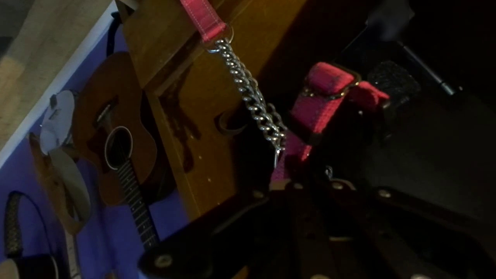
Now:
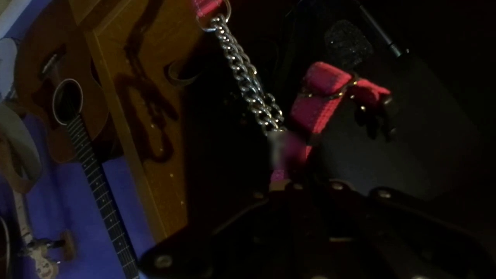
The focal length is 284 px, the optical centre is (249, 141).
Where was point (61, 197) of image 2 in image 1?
[107, 238]
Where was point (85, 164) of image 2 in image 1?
[133, 208]
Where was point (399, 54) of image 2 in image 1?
[451, 92]
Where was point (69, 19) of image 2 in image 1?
[121, 72]
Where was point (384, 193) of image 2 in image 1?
on the gripper
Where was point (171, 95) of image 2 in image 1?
[222, 146]
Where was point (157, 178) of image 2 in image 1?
hidden
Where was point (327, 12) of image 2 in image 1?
[370, 55]
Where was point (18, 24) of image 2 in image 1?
[74, 77]
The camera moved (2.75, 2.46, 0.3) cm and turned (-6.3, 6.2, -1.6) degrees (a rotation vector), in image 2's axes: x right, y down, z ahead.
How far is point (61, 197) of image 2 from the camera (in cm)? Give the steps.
Match in image 1: (107, 238)
Lens distortion: small
Without the rotation = (107, 238) rotated by (6.3, -6.2, 1.6) degrees = (69, 205)
Parallax in x = 69 - 61 = 8 px, too small to triangulate
Depth ≈ 96.8 cm
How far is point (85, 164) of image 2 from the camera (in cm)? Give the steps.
Match in image 1: (133, 208)
Lens distortion: small
Without the rotation = (133, 208) rotated by (6.3, -6.2, 1.6) degrees = (97, 175)
Parallax in x = 97 - 85 = 12 px
Pixels from centre = 97 - 249 = -152 px
Depth = (focal length * move right - pixels from centre * move ahead) / parallax = (284 * 2.75 - (-152) * 0.3) / 12 = (781 - (-45.6)) / 12 = 826.6 / 12 = 68.9 cm
